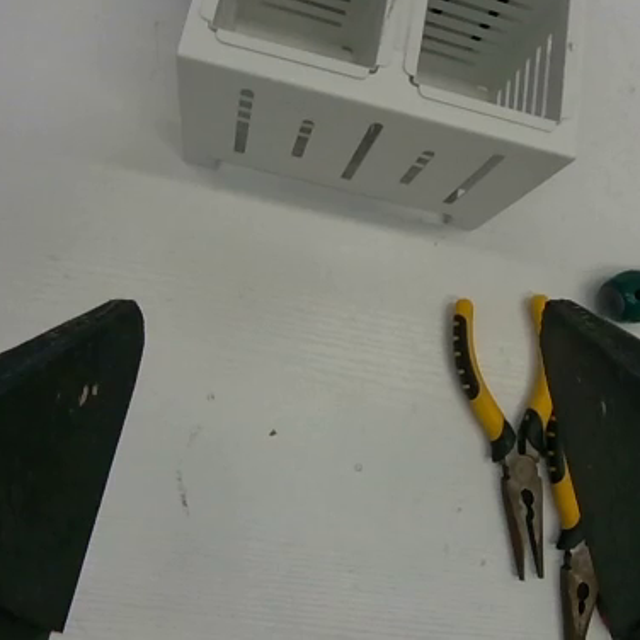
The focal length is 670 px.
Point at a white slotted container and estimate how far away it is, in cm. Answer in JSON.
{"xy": [378, 53], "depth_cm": 29.5}
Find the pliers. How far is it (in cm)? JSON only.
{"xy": [521, 451], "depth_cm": 38.8}
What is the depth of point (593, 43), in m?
0.489
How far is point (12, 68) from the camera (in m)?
0.389
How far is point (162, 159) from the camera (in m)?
0.395
